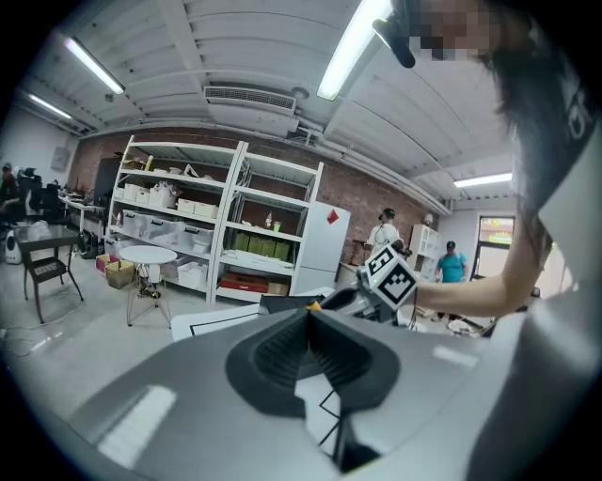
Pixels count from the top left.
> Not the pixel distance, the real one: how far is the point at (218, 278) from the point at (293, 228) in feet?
The distance is about 4.7 ft.
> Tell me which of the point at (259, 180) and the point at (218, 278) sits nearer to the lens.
Going with the point at (218, 278).
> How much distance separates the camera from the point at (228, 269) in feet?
Roughly 6.8 ft.
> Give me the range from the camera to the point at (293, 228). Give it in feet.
That's 7.8 ft.
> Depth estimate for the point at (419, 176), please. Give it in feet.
Around 7.4 ft.
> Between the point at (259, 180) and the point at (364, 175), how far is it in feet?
About 6.7 ft apart.
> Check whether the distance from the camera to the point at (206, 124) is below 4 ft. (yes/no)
no
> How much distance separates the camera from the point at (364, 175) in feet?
8.6 ft from the camera.
